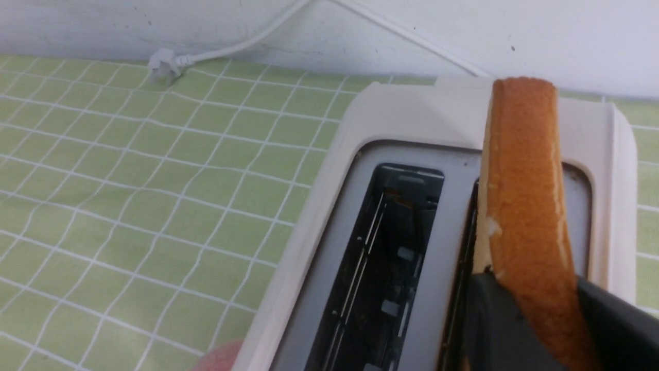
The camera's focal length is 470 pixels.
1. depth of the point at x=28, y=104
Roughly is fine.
I'd say 62cm.
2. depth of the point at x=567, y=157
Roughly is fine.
I'd say 17cm.
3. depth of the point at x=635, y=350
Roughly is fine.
I'd say 8cm.
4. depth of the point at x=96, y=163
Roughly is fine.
I'd say 51cm.
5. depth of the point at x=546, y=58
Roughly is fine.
I'd say 40cm.
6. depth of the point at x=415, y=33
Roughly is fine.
I'd say 41cm.
